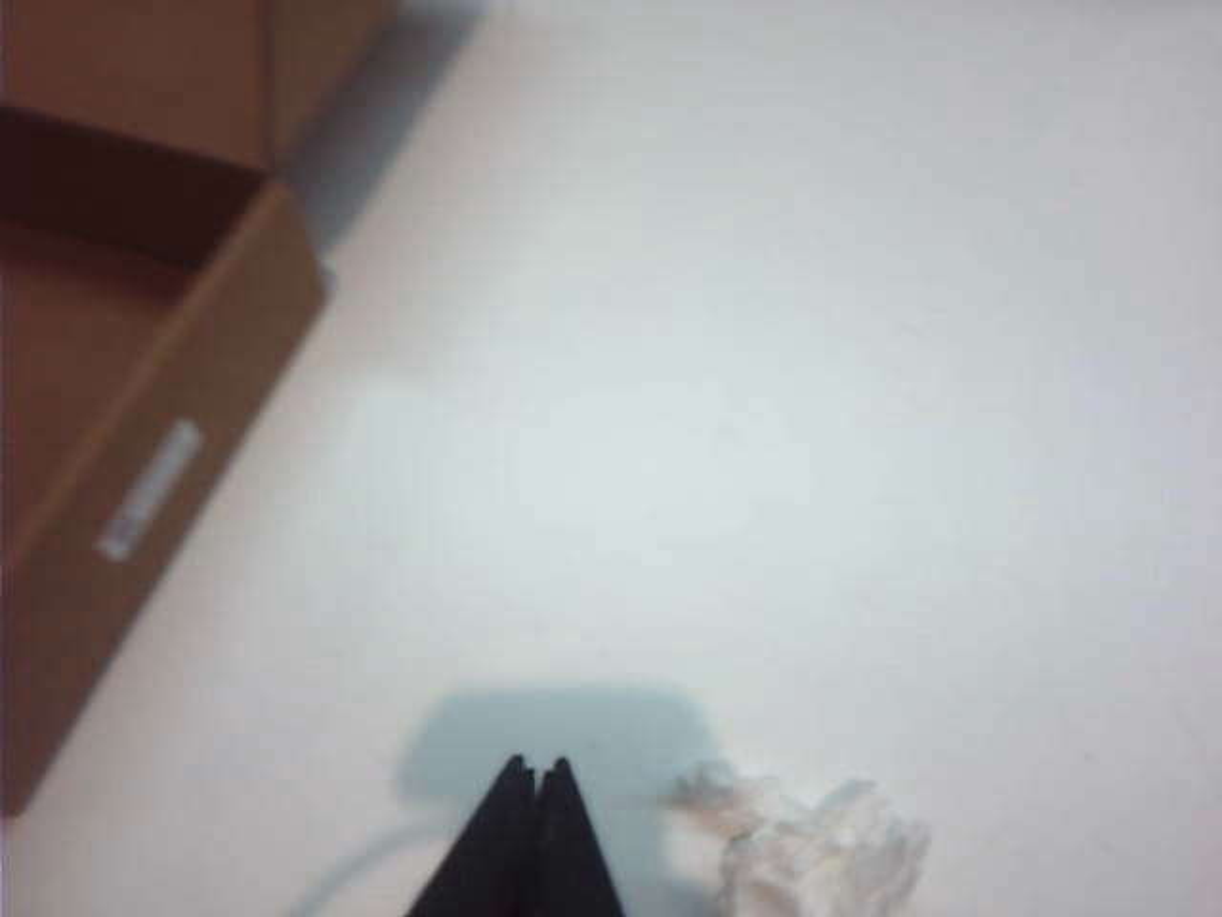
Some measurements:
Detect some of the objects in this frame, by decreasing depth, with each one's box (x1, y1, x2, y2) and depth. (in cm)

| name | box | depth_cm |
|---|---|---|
| brown cardboard box | [0, 109, 323, 812] | 31.5 |
| brown cardboard box | [2, 0, 395, 168] | 29.4 |
| crumpled white tissue | [676, 762, 930, 917] | 24.2 |

